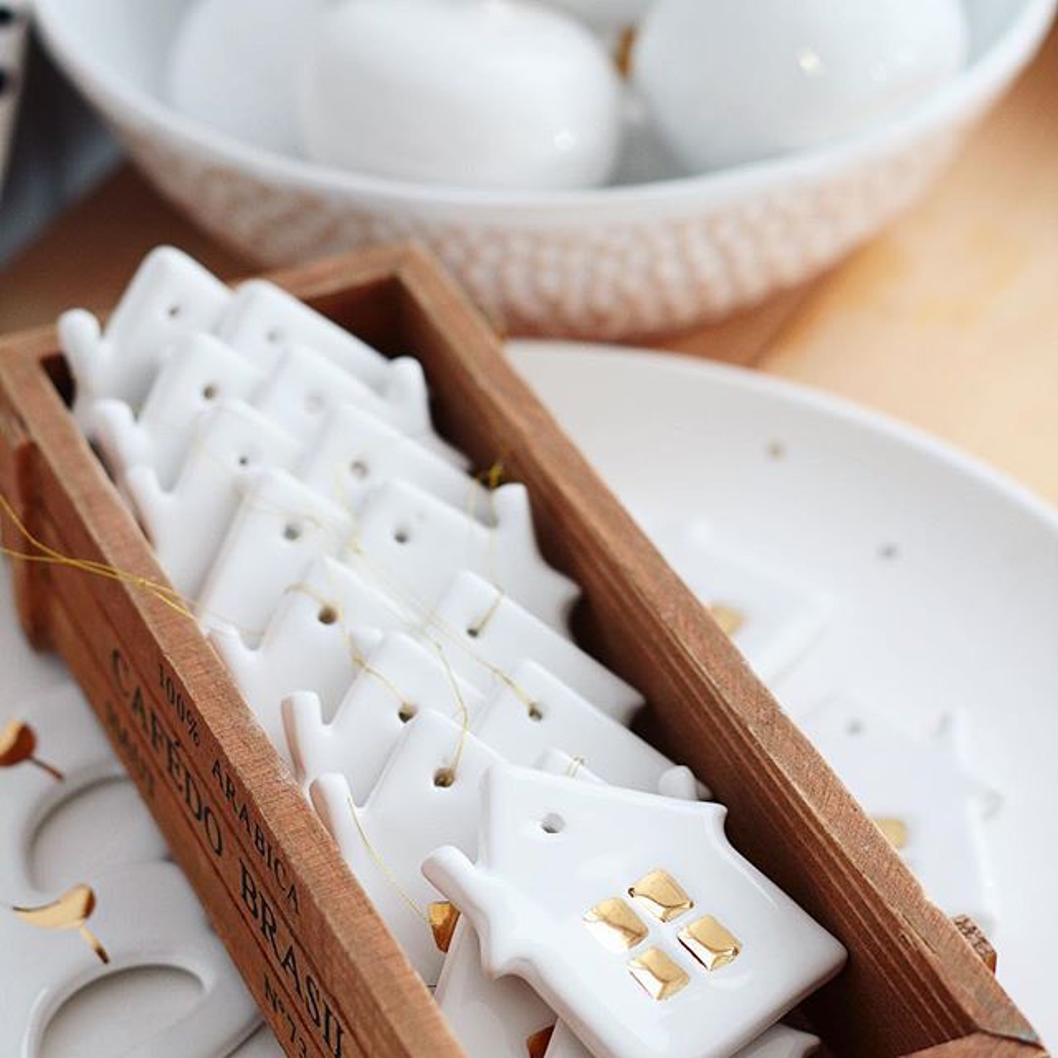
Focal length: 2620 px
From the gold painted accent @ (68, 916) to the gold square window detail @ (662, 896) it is 109 millimeters.
